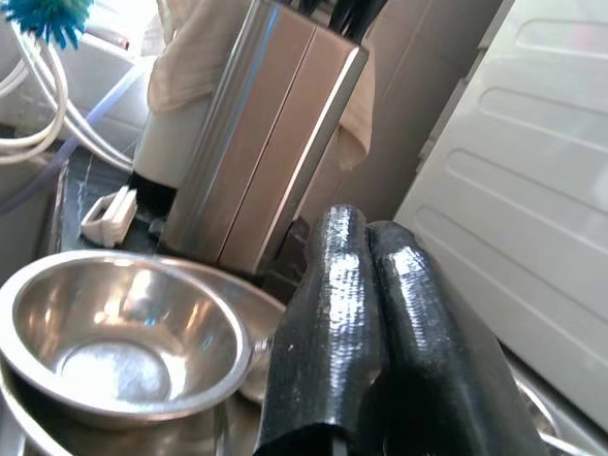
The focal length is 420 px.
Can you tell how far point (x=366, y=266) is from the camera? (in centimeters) That's 6.9 centimeters.
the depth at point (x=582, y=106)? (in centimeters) 42.8 centimeters or so.
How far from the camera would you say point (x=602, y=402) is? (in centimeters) Roughly 36.6 centimeters from the viewpoint.
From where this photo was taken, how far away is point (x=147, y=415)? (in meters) Maybe 0.166 meters.
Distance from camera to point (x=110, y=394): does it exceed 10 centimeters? yes
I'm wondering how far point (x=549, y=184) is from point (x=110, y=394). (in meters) The distance is about 0.449 meters.
